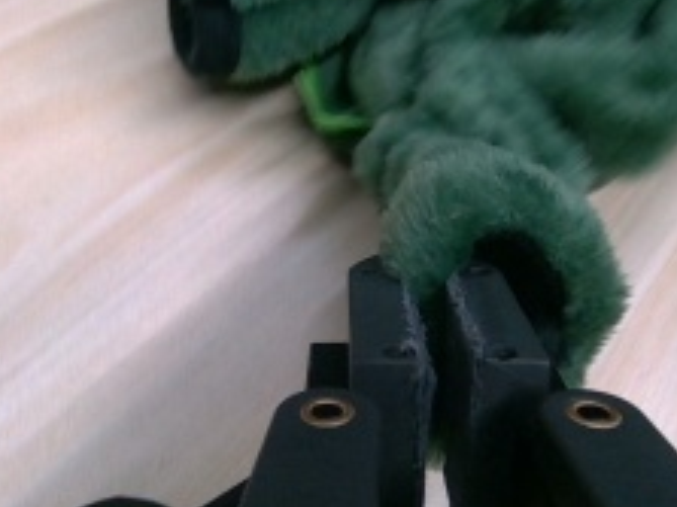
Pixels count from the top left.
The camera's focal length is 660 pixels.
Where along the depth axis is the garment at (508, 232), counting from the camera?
Somewhere near 4.3in.

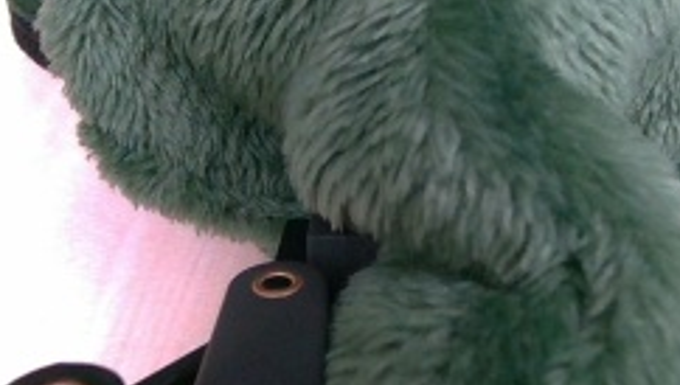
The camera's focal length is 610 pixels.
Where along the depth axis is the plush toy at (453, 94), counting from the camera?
Somewhere near 2.7in.

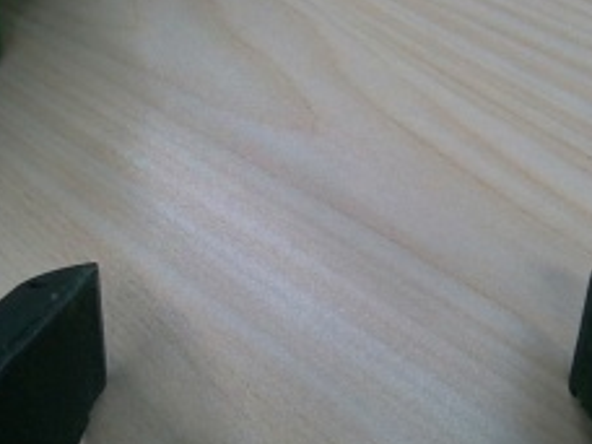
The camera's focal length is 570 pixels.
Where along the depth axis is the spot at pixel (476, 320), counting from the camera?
Somewhere near 4.3in.

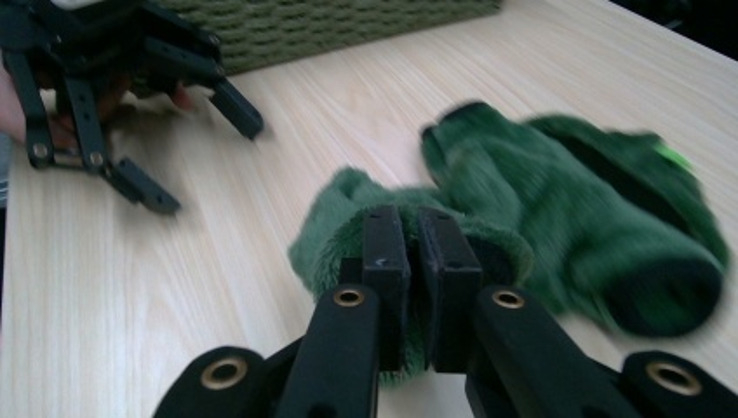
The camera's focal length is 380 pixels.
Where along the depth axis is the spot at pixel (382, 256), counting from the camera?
Somewhere near 3.3in.

